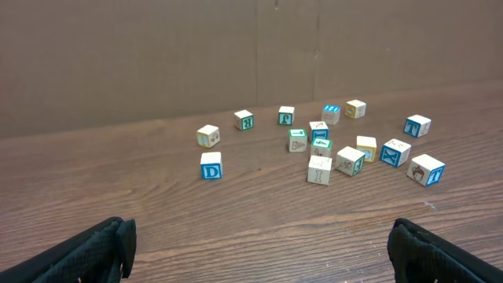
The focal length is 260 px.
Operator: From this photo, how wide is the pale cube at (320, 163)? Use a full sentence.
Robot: The real width of the pale cube at (320, 163) is roughly 3.0 centimeters.
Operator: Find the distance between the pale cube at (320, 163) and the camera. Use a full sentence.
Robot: Measured from the camera, the pale cube at (320, 163) is 36.9 centimeters away.
